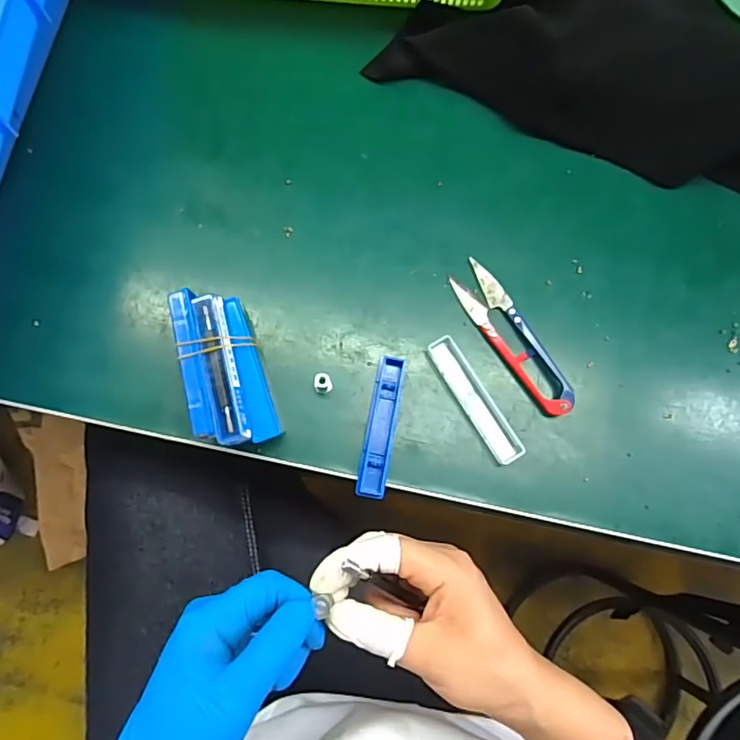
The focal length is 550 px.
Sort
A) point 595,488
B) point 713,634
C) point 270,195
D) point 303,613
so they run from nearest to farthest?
1. point 303,613
2. point 595,488
3. point 270,195
4. point 713,634

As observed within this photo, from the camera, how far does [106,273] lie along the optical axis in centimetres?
37.3

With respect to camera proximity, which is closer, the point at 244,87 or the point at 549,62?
the point at 549,62

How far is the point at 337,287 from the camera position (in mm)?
382

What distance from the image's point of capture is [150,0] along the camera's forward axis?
16.64 inches

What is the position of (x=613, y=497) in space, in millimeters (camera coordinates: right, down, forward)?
(158, 83, 355)

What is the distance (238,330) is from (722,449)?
0.326 meters

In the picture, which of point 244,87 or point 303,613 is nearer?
point 303,613

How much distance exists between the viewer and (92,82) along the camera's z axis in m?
0.404

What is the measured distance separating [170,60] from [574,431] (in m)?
0.400

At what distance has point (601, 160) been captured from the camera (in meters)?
0.411

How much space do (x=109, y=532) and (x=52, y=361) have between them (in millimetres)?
156

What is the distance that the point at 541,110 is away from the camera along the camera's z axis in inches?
15.52

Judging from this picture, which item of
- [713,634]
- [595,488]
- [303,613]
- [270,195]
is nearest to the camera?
[303,613]

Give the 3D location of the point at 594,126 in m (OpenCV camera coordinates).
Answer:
(0.164, -0.177, 0.401)

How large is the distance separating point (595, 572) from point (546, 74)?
39.38 inches

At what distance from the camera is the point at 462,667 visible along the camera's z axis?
26.6 centimetres

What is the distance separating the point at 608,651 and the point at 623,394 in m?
0.927

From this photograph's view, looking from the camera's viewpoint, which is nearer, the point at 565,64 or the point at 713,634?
the point at 565,64

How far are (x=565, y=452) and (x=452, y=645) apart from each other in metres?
0.152

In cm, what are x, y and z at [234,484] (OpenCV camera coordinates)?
(-11.5, 9.7, 46.5)

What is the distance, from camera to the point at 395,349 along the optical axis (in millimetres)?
372

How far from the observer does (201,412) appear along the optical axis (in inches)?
12.62
